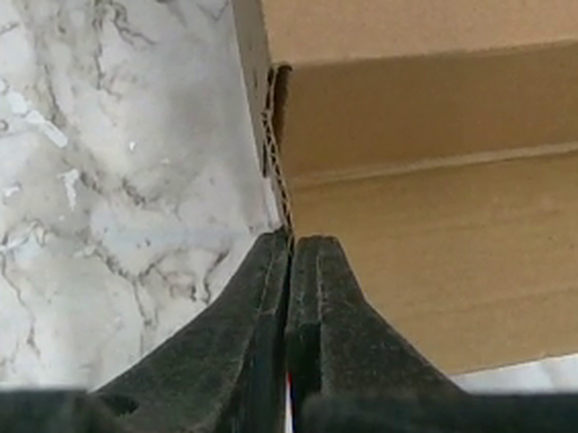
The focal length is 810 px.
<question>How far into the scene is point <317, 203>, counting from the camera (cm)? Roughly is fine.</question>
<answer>18 cm.</answer>
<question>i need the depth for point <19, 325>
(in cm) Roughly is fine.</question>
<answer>36 cm.</answer>
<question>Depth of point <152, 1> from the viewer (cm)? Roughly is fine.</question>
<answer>40 cm.</answer>
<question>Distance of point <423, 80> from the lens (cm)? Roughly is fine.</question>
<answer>14 cm.</answer>
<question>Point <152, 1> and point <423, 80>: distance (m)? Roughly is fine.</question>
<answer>0.28 m.</answer>
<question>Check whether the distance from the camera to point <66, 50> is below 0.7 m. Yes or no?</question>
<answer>Yes.</answer>
